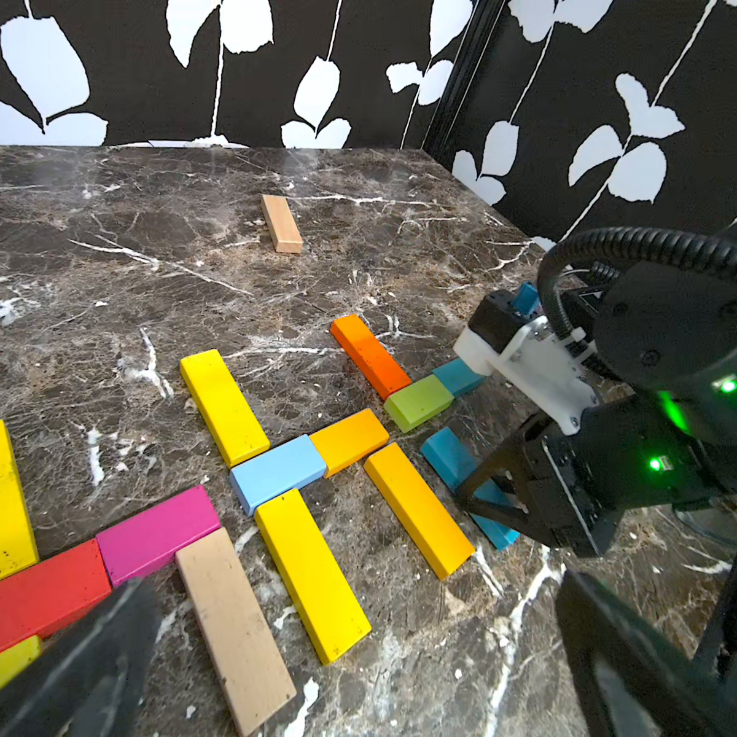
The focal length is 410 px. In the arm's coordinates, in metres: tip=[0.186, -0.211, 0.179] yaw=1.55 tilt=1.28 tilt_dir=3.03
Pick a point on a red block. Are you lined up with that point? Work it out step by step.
Red block: at (48, 594)
Spot straight below the gripper: (258, 705)
Error right in the image ≈ -0.109 m
Error up in the image ≈ 0.036 m
Image right, in the arm's axes = (cos(yaw), sin(yaw)) = (cos(1.55), sin(1.55)) = (0.021, 1.000)
Image up, in the arm's axes = (-sin(yaw), cos(yaw)) = (-1.000, 0.021)
Move = error right × image right + error up × image up = -0.109 × (0.021, 1.000) + 0.036 × (-1.000, 0.021) = (-0.038, -0.108) m
Goal = tip + move = (0.186, -0.211) + (-0.038, -0.108) = (0.148, -0.319) m
Length of the move = √((-0.038)² + (-0.108)²) = 0.114 m
Lined up (within 0.02 m)? 0.114 ≥ 0.02, so no
